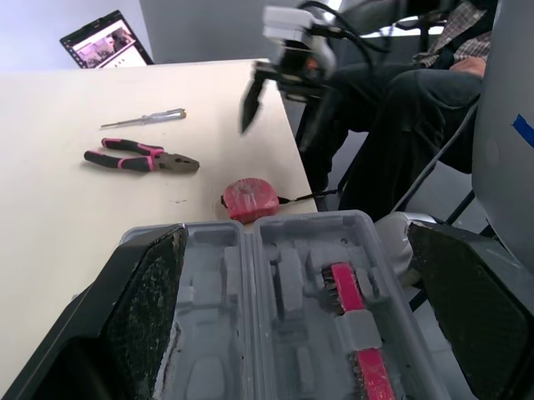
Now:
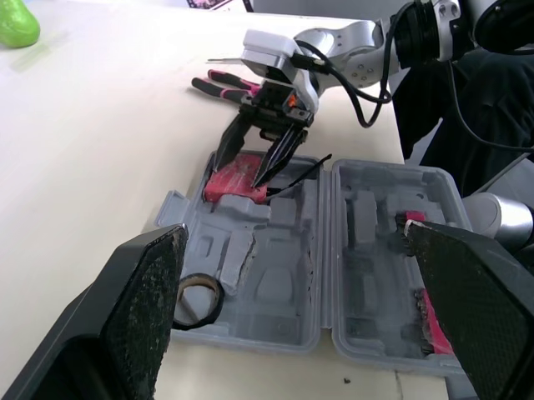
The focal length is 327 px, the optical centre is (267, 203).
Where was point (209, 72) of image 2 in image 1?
[103, 141]
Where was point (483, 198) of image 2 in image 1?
[395, 219]
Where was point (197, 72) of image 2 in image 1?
[89, 142]
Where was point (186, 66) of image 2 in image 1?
[76, 137]
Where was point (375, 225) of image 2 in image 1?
[301, 284]
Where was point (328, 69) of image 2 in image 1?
moved
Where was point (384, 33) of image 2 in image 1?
moved
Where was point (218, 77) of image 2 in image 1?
[113, 144]
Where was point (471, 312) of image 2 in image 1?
on the gripper
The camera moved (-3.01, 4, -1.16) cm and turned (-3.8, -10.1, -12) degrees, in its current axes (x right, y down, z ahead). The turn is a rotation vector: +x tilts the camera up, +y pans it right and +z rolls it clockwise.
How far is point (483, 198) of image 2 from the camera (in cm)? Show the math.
Match in image 1: (395, 219)
Lens distortion: small
Corrected for the turn = (395, 219) rotated by (3.8, 10.1, 12) degrees = (462, 233)
Disparity in y = 233 - 198 = 35 px
Pixels from centre = 233 - 203 = 30 px
Depth = (focal length · move down - pixels from centre · move ahead) / disparity = (327 · 4 - 30 · (-1.16)) / 35 = (1308 - (-34.8)) / 35 = 1342.8 / 35 = 38.4 cm
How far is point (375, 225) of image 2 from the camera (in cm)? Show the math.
Match in image 1: (301, 284)
Lens distortion: small
Corrected for the turn = (301, 284) rotated by (3.8, 10.1, 12) degrees = (344, 275)
Disparity in y = 275 - 225 = 50 px
Pixels from centre = 275 - 203 = 72 px
Depth = (focal length · move down - pixels from centre · move ahead) / disparity = (327 · 4 - 72 · (-1.16)) / 50 = (1308 - (-83.52)) / 50 = 1391.52 / 50 = 27.8 cm
